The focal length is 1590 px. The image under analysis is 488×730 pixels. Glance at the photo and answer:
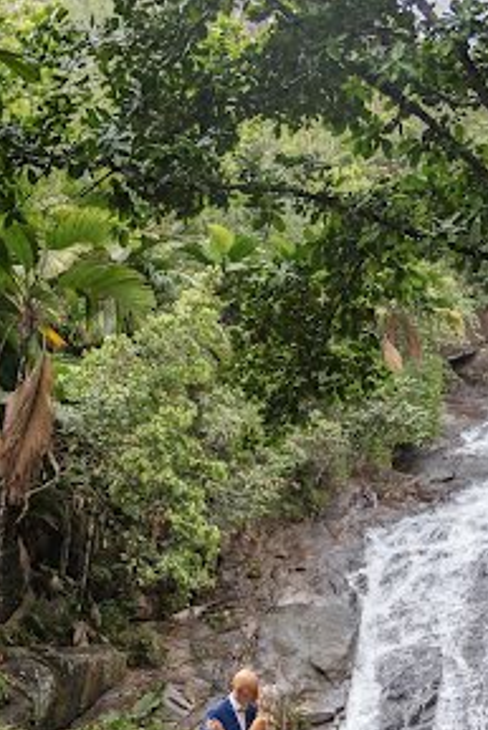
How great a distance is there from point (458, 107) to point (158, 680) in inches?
656

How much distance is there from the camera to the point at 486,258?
932cm

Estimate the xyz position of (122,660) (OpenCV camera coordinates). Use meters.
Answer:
(-1.77, 4.29, 22.98)

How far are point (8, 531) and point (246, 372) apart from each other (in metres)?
12.6

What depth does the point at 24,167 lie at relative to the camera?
9397 mm

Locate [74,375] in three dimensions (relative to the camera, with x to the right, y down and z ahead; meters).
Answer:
(-2.30, 0.15, 21.93)

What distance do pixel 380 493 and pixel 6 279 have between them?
16905 millimetres

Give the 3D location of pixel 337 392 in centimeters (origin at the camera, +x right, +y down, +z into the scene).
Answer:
(64, 19, 1094)

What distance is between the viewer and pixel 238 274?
34.5 ft

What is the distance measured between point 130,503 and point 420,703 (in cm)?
587

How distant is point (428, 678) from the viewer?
25.5 metres

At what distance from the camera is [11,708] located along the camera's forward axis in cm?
1911

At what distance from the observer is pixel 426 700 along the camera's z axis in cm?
2487

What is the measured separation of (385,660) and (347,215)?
17.8m

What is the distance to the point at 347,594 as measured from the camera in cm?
2896

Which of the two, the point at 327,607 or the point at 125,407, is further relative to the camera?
the point at 327,607

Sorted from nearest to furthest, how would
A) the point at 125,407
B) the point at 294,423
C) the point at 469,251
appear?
1. the point at 469,251
2. the point at 294,423
3. the point at 125,407

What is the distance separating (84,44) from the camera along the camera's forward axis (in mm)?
9581

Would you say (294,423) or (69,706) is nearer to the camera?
(294,423)

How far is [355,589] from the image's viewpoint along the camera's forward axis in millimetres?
29135

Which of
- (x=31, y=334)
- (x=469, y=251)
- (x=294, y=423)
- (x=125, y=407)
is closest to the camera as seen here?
(x=469, y=251)

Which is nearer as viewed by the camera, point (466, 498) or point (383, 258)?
point (383, 258)

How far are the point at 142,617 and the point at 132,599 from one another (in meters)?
1.40
